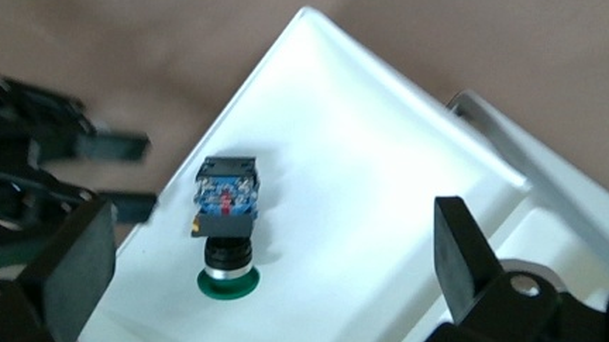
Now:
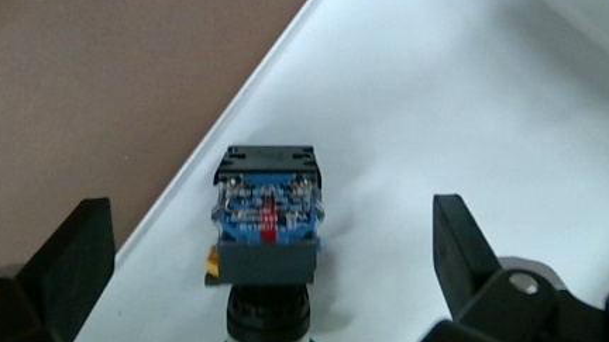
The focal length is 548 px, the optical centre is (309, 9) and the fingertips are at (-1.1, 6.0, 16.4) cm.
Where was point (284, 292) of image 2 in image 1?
[236, 240]
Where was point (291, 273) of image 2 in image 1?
[239, 231]
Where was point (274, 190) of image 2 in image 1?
[229, 186]
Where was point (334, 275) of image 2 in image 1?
[268, 231]
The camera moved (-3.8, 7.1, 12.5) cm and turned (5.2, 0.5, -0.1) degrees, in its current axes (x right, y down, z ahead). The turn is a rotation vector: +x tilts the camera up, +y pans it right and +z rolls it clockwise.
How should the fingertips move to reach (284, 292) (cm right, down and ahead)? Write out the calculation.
Same point in image 1: (236, 240)
Lens distortion: small
Without the rotation = (236, 240) rotated by (-5.2, -0.5, 0.1) degrees = (227, 301)
Parallax in x = 227 − 284 = -57 px
Pixels from centre = 227 − 309 = -82 px
Depth = (focal length × move right − pixels from centre × move ahead) / parallax = (548 × (-3.8) − (-82) × 12.5) / (-57) = (-2082.4 − (-1025)) / (-57) = -1057.4 / (-57) = 18.6 cm
Right of the camera = (x − centre x) × depth / focal length = (284 − 309) × 18.6 / 548 = -0.8 cm
Down from the camera = (y − centre y) × depth / focal length = (292 − 9) × 18.6 / 548 = 9.6 cm
Offset = (right, down, depth) − fingertips = (-0.8, 9.6, 18.6) − (-1.1, 6.0, 16.4) = (0.3, 3.6, 2.2) cm
Would closing now pinch that exact spot? no
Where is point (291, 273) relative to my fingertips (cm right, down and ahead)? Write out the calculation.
Same point in image 1: (239, 231)
Lens distortion: small
Without the rotation = (239, 231) rotated by (-5.2, -0.5, 0.1) degrees = (231, 291)
Parallax in x = 231 − 291 = -60 px
Pixels from centre = 231 − 309 = -78 px
Depth = (focal length × move right − pixels from centre × move ahead) / parallax = (548 × (-3.8) − (-78) × 12.5) / (-60) = (-2082.4 − (-975)) / (-60) = -1107.4 / (-60) = 18.5 cm
Right of the camera = (x − centre x) × depth / focal length = (291 − 309) × 18.5 / 548 = -0.6 cm
Down from the camera = (y − centre y) × depth / focal length = (273 − 9) × 18.5 / 548 = 8.9 cm
Offset = (right, down, depth) − fingertips = (-0.6, 8.9, 18.5) − (-1.1, 6.0, 16.4) = (0.5, 2.9, 2.1) cm
Would closing now pinch that exact spot? no
